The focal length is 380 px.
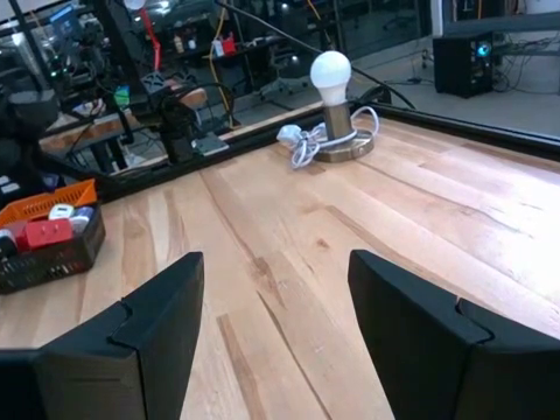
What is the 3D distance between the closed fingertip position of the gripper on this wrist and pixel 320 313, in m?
0.22

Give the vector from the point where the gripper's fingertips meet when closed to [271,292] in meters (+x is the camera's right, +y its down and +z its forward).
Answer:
(-0.010, 0.058, 0.241)

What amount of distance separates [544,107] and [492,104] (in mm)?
370

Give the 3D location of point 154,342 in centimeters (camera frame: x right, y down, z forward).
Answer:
(-2.2, 2.3, 6.6)

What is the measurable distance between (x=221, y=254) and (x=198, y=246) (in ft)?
0.14

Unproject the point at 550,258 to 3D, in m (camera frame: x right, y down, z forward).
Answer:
(0.210, 0.038, 0.314)

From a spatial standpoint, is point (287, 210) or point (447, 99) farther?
point (447, 99)

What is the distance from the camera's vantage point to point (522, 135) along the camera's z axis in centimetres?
48.0

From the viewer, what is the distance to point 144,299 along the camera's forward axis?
0.07m

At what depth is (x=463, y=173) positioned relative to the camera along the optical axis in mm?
468

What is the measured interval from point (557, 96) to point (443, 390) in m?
3.50

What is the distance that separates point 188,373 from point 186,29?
4048mm

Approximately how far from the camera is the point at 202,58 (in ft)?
12.41

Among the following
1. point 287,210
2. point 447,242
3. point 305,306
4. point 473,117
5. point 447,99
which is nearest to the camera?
point 305,306

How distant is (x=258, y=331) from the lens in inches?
12.17

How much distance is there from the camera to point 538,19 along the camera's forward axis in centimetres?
291.8

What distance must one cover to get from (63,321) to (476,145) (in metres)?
0.55

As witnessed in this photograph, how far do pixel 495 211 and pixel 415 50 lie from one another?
4.79 m

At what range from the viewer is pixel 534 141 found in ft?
1.52

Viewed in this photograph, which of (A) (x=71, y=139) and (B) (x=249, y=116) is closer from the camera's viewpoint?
(A) (x=71, y=139)

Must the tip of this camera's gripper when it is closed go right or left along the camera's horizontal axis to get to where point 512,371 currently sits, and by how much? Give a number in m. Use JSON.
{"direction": "right", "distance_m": 0.029}

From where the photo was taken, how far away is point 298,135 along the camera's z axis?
2.120 ft

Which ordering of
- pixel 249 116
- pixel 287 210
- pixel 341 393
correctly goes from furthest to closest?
pixel 249 116, pixel 287 210, pixel 341 393

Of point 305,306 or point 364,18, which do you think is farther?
point 364,18

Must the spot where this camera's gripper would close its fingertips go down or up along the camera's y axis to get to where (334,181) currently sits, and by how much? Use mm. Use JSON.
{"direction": "up", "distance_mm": 57}

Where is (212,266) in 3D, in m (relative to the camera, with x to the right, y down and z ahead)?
(-0.073, 0.061, 0.409)

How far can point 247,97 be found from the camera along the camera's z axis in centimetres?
415.7
